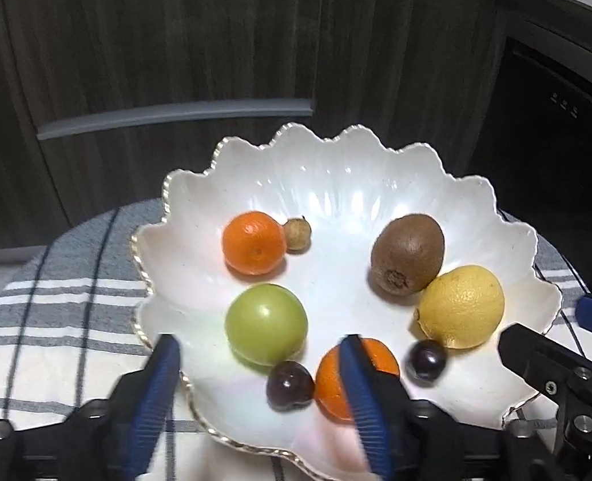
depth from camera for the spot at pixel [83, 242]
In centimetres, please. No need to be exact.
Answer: around 28 centimetres
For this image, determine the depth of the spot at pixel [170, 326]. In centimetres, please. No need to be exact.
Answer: around 18 centimetres
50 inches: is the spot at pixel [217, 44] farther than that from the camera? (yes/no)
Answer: no
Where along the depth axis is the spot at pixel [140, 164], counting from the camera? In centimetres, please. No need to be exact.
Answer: around 68 centimetres
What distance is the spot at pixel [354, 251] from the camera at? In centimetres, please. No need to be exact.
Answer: around 29 centimetres
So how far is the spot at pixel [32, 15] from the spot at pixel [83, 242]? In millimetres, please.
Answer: around 511 millimetres
